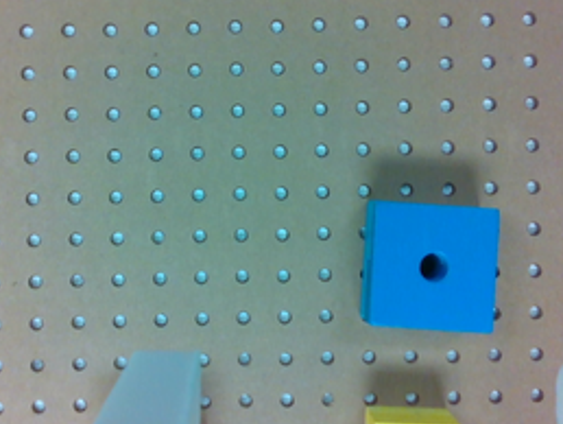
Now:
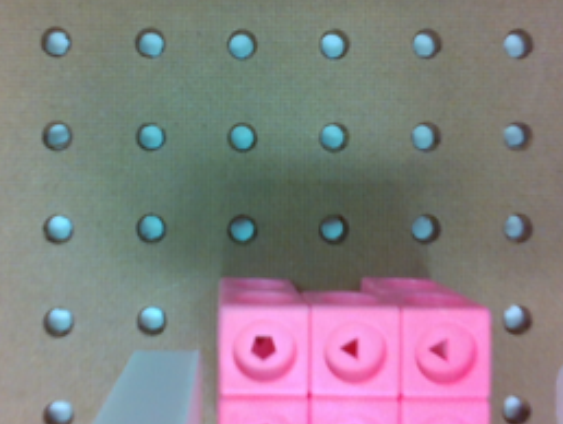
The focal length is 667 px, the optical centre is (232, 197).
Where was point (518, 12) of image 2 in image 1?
[241, 303]
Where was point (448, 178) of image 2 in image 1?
[212, 378]
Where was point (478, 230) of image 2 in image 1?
[227, 401]
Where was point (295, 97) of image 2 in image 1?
[143, 343]
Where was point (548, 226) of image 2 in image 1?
[258, 398]
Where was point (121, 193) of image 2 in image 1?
[66, 389]
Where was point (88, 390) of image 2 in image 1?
out of view
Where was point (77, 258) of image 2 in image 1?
[47, 419]
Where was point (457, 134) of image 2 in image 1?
[216, 358]
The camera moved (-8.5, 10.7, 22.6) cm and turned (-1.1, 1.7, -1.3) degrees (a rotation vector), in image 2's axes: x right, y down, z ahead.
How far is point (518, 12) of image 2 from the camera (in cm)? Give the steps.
Match in image 1: (241, 303)
Lens distortion: small
Corrected for the turn = (241, 303) rotated by (1.1, -1.7, 1.3) degrees = (219, 290)
Parallax in x = 219 - 518 = -299 px
Pixels from centre = 219 - 232 = -13 px
Depth = (focal length * move right - pixels from centre * move ahead) / parallax = (667 * (-8.5) - (-13) * 22.6) / (-299) = (-5669.5 - (-293.8)) / (-299) = -5375.7 / (-299) = 18.0 cm
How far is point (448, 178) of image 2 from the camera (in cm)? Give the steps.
Match in image 1: (212, 378)
Lens distortion: small
Corrected for the turn = (212, 378) rotated by (1.1, -1.7, 1.3) degrees = (188, 364)
Parallax in x = 188 - 448 = -260 px
Pixels from centre = 188 - 232 = -44 px
Depth = (focal length * move right - pixels from centre * move ahead) / parallax = (667 * (-8.5) - (-44) * 22.6) / (-260) = (-5669.5 - (-994.4)) / (-260) = -4675.1 / (-260) = 18.0 cm
